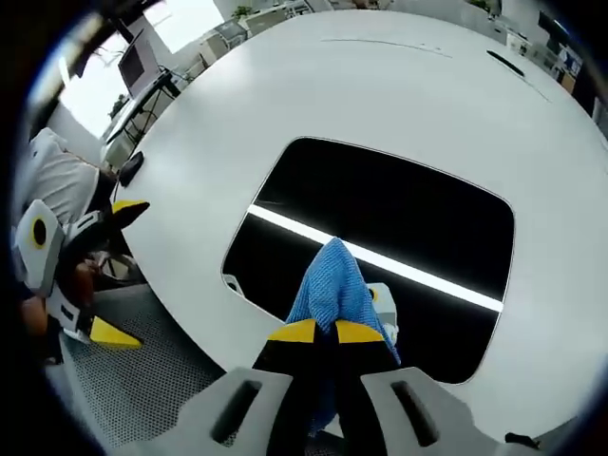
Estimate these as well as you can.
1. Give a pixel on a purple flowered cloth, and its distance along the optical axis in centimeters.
Not found
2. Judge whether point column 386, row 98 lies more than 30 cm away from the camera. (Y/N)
N
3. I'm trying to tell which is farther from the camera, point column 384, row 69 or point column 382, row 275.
Point column 384, row 69
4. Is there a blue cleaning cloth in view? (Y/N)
Y
